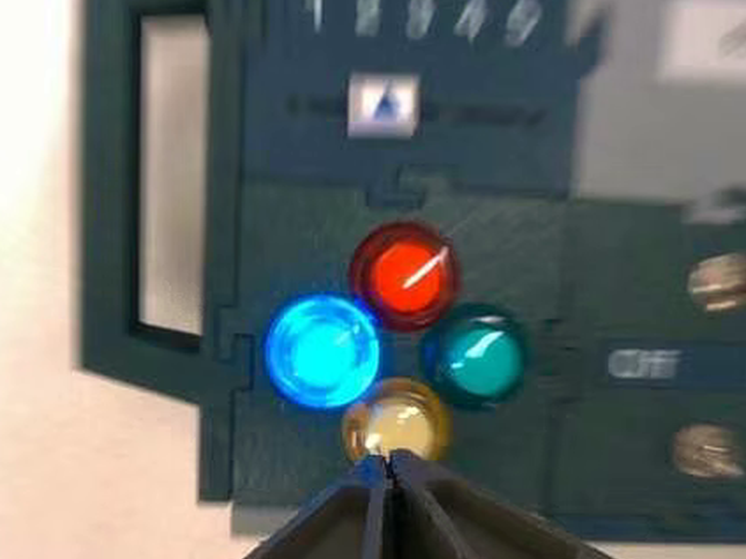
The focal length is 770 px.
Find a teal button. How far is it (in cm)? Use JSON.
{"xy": [475, 360], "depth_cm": 23.1}
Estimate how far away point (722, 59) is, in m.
0.232
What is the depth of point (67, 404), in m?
0.321
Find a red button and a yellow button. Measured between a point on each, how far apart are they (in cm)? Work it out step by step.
Red button: at (402, 277), depth ≈ 22.8 cm
Yellow button: at (395, 424), depth ≈ 23.2 cm
Offset across the image ≈ 4.4 cm
Depth offset = 23.2 - 22.8 = 0.4 cm
Total distance = √(offset across the image² + depth offset²) = √(4.4² + 0.4²) = 4.4 cm
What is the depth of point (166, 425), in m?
0.325
